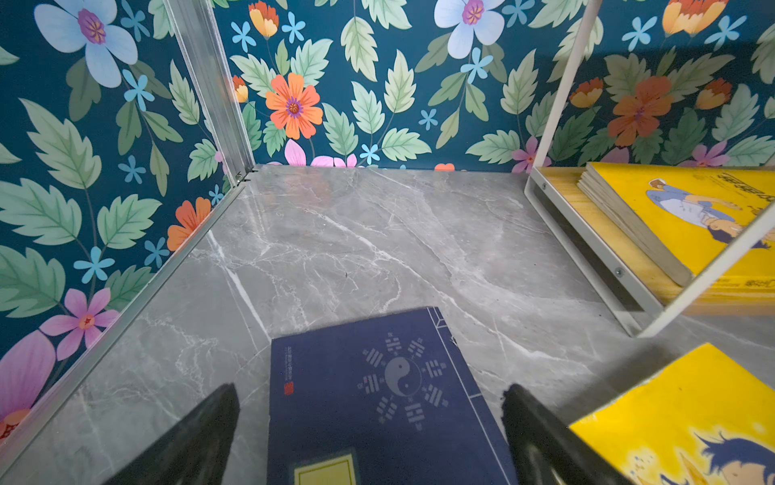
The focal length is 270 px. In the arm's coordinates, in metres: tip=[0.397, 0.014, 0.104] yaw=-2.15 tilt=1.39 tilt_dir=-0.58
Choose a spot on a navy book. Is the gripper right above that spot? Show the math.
Navy book: pixel (335, 419)
Where the gripper would land: (371, 475)
Error right in the picture ≈ -0.021 m
Error up in the picture ≈ 0.025 m
Picture right, in the arm's axes = (cos(yaw), sin(yaw)) = (cos(-2.15), sin(-2.15)) = (-0.547, -0.837)
Picture up, in the arm's axes = (-sin(yaw), cos(yaw)) = (0.837, -0.547)
Move = error right * picture right + error up * picture up = -0.021 * (-0.547, -0.837) + 0.025 * (0.837, -0.547) = (0.032, 0.004) m
Goal = tip + move = (0.397, 0.014) + (0.032, 0.004) = (0.429, 0.018) m
Distance to move = sqrt(0.032^2 + 0.004^2) = 0.032 m
Lined up (within 0.02 m)? 0.032 >= 0.02, so no
